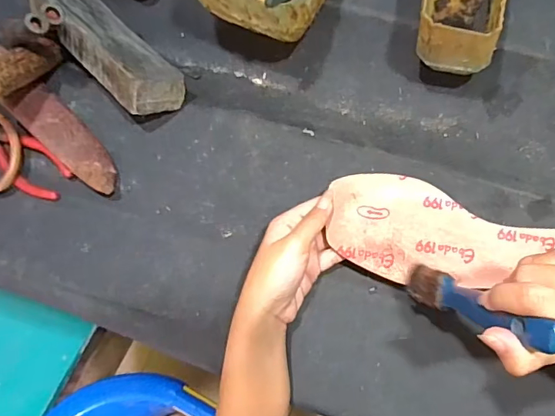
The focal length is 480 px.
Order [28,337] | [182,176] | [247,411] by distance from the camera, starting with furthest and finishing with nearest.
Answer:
[28,337] > [182,176] > [247,411]

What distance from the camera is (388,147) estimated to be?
1.474ft

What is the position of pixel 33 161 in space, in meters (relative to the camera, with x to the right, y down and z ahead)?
(-0.222, -0.043, 0.505)

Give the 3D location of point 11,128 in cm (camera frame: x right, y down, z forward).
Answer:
(-23.7, -7.2, 49.7)

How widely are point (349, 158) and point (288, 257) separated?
124mm

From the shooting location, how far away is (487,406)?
352 mm

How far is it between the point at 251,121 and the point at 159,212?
120 mm

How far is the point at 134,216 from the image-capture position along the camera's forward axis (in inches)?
18.52

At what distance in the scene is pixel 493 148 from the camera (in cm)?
44.2

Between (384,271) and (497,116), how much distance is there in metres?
0.206

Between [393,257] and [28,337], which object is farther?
[28,337]

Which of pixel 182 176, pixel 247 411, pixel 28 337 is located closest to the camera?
pixel 247 411

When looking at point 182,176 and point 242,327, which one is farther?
point 182,176

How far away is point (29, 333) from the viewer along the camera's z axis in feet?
2.433

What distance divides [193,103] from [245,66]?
8.1 cm

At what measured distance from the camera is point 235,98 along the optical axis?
19.92 inches

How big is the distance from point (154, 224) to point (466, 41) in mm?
317

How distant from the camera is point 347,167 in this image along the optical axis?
0.436 meters

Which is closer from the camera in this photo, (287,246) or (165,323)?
(287,246)

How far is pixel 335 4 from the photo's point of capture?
487 mm

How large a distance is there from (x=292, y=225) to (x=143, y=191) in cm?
16.1

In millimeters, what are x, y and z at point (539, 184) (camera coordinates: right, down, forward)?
(244, -22, 414)

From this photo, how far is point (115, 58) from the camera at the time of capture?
1.514 feet
